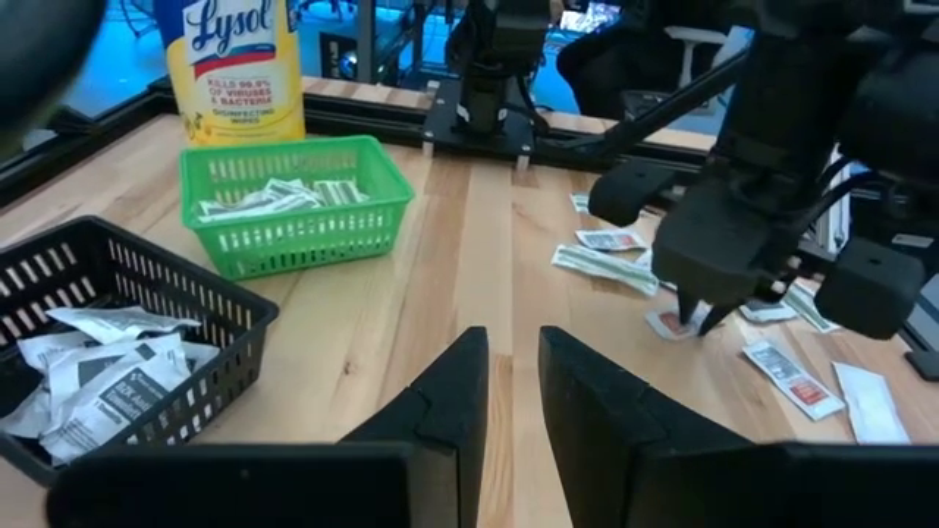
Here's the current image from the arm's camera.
[request] After rotating the frame by 180°, which direction from the white printed packet at pixel column 807, row 393, left or right, would you look to find the thin white packet at pixel column 115, row 324?
[reply] Right.
[request] To protect a centred gripper from the green bin at pixel column 285, row 241, on which side should a bumper pad go, right or left?
[reply] Left.
[request] Rotate the picture 270 degrees clockwise. Does the thin white packet at pixel column 115, row 324 end up above or below the white printed packet at pixel column 807, row 393?
[reply] Below.
